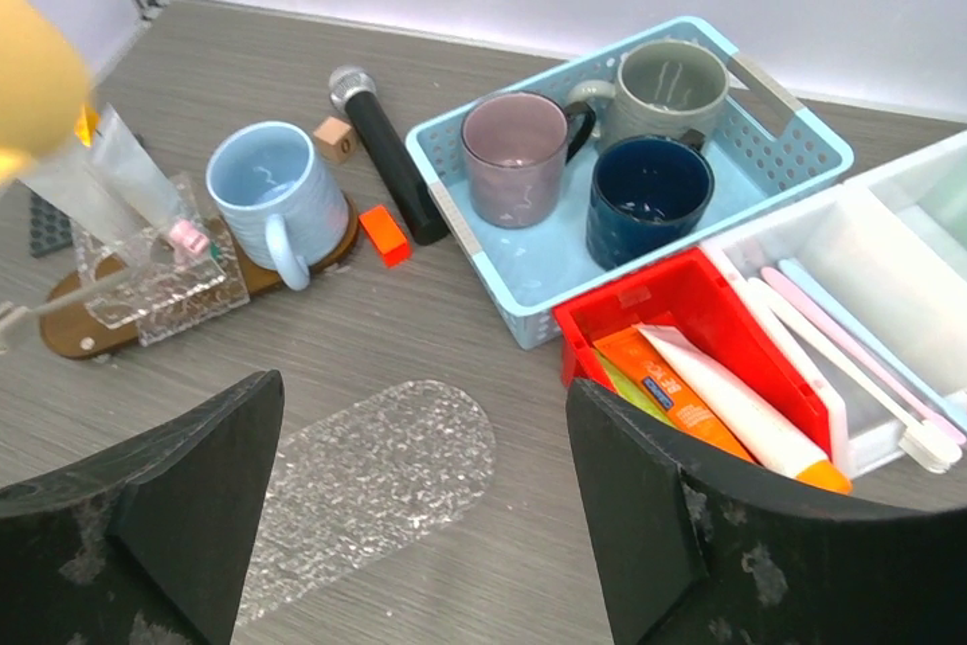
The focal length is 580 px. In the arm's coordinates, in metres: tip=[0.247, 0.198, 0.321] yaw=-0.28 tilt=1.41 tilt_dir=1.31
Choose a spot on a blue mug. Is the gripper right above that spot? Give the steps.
Blue mug: pixel (275, 155)
Where the gripper would land: (492, 563)
Error right in the picture ~ -0.166 m
Error up in the picture ~ 0.325 m
Picture right, in the arm's axes = (cos(yaw), sin(yaw)) = (cos(-0.28), sin(-0.28)) = (0.961, -0.276)
Picture up, in the arm's axes = (-sin(yaw), cos(yaw)) = (0.276, 0.961)
Move = error right * picture right + error up * picture up = -0.166 * (0.961, -0.276) + 0.325 * (0.276, 0.961) = (-0.070, 0.358) m
Target = tip + move = (0.247, 0.198) + (-0.070, 0.358) = (0.177, 0.556) m
Distance to move = sqrt((-0.070)**2 + 0.358**2) = 0.365 m
Lined up (within 0.02 m)? 0.365 >= 0.02, so no
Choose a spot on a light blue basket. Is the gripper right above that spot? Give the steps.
Light blue basket: pixel (536, 269)
Where the gripper would land: (492, 563)
Error right in the picture ~ 0.052 m
Error up in the picture ~ 0.241 m
Picture right, in the arm's axes = (cos(yaw), sin(yaw)) = (cos(-0.28), sin(-0.28)) = (0.961, -0.276)
Picture up, in the arm's axes = (-sin(yaw), cos(yaw)) = (0.276, 0.961)
Move = error right * picture right + error up * picture up = 0.052 * (0.961, -0.276) + 0.241 * (0.276, 0.961) = (0.116, 0.217) m
Target = tip + move = (0.247, 0.198) + (0.116, 0.217) = (0.363, 0.415) m
Distance to move = sqrt(0.116**2 + 0.217**2) = 0.246 m
Lined up (within 0.02 m)? 0.246 >= 0.02, so no
